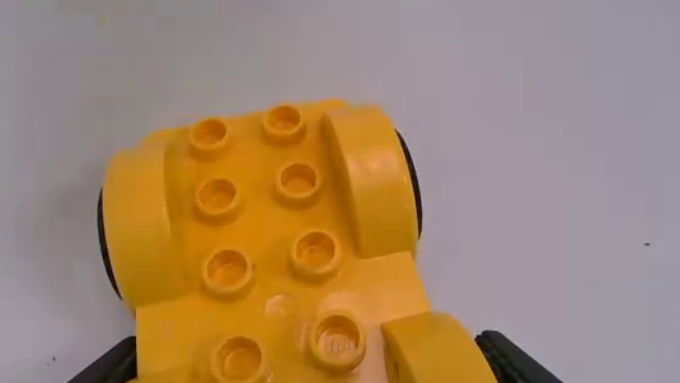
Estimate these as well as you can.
If the jaws kept going straight ahead, would they pass within 1 centimetre of the studded chassis at (266, 274)?
=> No.
